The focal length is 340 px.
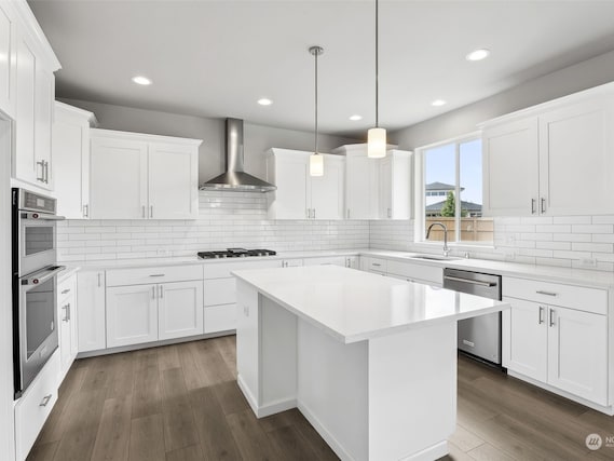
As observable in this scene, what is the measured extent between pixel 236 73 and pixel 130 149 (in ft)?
5.07

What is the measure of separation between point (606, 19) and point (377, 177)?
294cm

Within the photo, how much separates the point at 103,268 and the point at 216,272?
1.12 m

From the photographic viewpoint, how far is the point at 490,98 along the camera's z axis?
366 centimetres

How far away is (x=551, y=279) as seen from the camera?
8.37 ft

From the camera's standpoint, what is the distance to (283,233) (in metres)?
5.05

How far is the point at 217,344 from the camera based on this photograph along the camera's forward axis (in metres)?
3.88

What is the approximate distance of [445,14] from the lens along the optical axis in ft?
7.34

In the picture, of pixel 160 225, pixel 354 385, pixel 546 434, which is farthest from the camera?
pixel 160 225

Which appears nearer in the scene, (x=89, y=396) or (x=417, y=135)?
(x=89, y=396)

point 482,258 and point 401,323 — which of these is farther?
point 482,258

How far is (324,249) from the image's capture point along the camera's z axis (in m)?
5.33

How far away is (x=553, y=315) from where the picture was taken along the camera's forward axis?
2559 mm

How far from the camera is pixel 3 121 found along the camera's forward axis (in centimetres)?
169

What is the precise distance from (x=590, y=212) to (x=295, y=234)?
3505 mm

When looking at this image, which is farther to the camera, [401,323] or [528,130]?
[528,130]

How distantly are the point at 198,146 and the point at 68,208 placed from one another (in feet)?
4.97

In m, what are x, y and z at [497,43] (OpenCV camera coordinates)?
(1.46, -1.42, 2.57)

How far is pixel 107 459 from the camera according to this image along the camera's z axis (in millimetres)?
1995

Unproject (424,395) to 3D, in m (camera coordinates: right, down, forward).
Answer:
(0.62, 0.86, 1.78)

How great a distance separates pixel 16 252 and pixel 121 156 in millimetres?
2366

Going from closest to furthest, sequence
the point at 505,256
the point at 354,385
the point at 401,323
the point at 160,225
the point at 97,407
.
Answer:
the point at 401,323 < the point at 354,385 < the point at 97,407 < the point at 505,256 < the point at 160,225

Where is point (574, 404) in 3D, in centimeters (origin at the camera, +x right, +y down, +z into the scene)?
(196, 127, 244)
